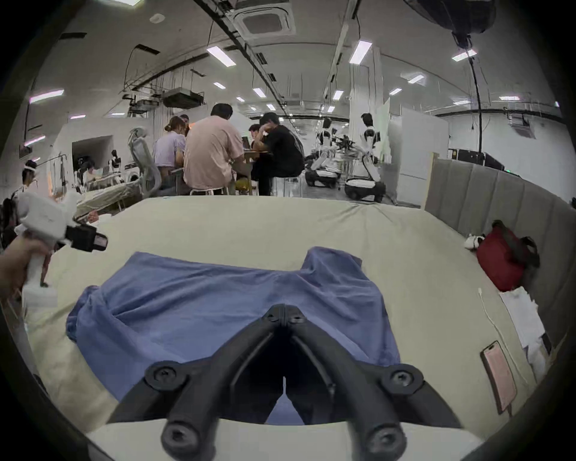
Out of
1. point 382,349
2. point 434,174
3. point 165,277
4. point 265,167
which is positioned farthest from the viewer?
point 265,167

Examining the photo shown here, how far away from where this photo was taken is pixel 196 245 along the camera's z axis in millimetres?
450

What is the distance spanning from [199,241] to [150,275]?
0.188m

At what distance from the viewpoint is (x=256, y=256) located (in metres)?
0.415

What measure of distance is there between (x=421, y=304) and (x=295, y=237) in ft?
1.214

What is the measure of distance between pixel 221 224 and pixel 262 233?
16.8 cm

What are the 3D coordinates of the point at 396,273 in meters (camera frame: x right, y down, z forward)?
(0.261, 0.101, 0.348)

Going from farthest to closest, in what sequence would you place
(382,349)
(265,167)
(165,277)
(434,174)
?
(265,167) → (434,174) → (165,277) → (382,349)

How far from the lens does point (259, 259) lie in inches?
15.94

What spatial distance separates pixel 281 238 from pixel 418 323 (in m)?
0.403

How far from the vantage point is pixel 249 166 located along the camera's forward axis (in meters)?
1.628

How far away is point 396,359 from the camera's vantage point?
17.2 cm

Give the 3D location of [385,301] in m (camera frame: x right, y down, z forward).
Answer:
(0.188, 0.137, 0.279)

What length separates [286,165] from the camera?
1.719m

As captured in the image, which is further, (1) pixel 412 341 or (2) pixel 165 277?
(2) pixel 165 277

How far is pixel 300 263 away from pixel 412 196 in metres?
2.820

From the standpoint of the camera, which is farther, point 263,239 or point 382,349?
point 263,239

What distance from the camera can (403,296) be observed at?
0.928 ft

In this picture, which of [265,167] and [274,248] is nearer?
[274,248]

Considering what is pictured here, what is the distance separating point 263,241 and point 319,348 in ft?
1.386

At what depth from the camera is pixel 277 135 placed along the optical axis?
1.516 metres

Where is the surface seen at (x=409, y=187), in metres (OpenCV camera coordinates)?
(1.978, -0.712, 2.263)

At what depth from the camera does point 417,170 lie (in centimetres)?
215.1
